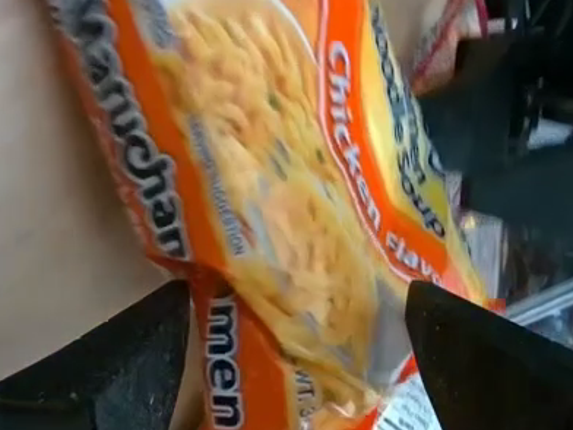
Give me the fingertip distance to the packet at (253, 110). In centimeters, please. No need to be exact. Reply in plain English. 4 cm, roughly.
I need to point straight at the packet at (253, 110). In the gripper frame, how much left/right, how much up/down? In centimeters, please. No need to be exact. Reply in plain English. The gripper should go 1 cm left and 4 cm up.
